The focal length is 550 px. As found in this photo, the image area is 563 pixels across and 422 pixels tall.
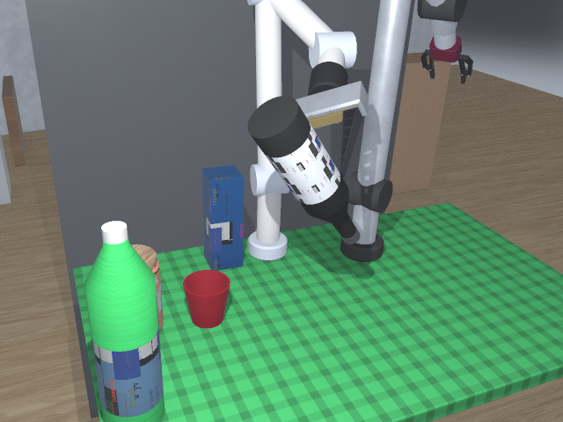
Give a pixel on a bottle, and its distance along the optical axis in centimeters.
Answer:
(303, 163), 75.4 centimeters

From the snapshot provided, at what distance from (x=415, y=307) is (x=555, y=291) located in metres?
0.306

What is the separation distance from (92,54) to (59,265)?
4.767 ft

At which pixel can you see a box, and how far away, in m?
(223, 216), 1.094 m

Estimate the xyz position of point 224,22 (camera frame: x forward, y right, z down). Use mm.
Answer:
(1329, -137, -456)

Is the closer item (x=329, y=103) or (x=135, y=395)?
(x=135, y=395)

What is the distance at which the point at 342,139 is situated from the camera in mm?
858

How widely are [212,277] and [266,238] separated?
208 millimetres

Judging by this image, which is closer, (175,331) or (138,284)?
(138,284)

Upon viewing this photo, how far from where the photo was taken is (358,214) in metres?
1.178

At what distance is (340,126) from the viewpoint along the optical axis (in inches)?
62.75

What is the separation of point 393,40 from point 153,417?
2.485 feet

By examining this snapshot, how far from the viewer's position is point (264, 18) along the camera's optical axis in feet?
3.384

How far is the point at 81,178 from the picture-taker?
134.9 cm

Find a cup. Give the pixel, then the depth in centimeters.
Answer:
(207,306), 94.6 centimeters

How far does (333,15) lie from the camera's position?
1437 mm

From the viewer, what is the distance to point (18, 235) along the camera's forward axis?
2658mm

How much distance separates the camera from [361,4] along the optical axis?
1.457 metres

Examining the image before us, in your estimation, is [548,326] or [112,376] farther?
[548,326]

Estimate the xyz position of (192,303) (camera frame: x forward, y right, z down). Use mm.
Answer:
(952, -155, 161)
